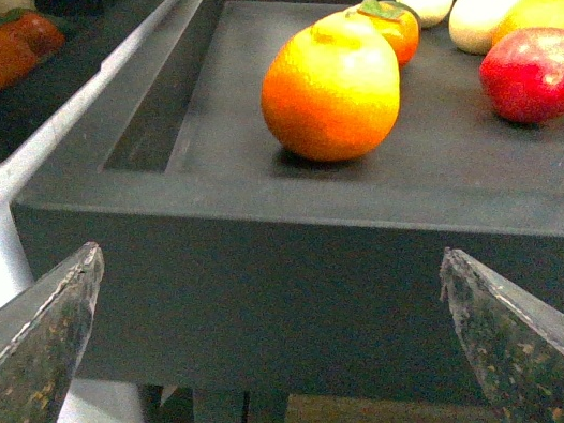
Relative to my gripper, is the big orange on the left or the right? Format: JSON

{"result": "right"}

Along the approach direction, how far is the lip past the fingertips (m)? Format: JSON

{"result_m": 0.057}

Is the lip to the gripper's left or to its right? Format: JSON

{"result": "right"}

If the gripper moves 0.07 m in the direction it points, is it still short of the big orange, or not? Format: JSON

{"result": true}

